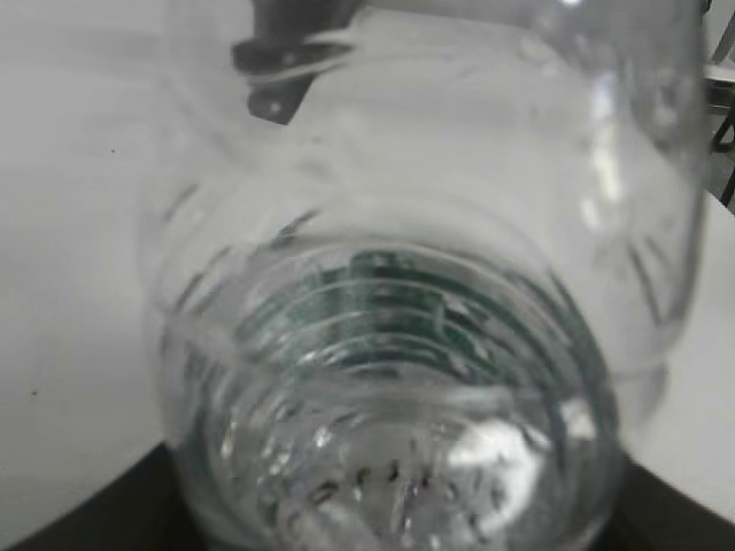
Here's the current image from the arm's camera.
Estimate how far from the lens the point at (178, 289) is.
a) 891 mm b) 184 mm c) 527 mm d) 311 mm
b) 184 mm
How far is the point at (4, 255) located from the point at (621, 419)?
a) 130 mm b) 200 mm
b) 200 mm
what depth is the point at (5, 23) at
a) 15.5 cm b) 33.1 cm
b) 33.1 cm
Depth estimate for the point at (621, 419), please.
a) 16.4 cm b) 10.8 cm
a) 16.4 cm
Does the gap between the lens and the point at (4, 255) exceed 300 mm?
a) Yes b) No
b) No
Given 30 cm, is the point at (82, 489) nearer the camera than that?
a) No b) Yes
b) Yes
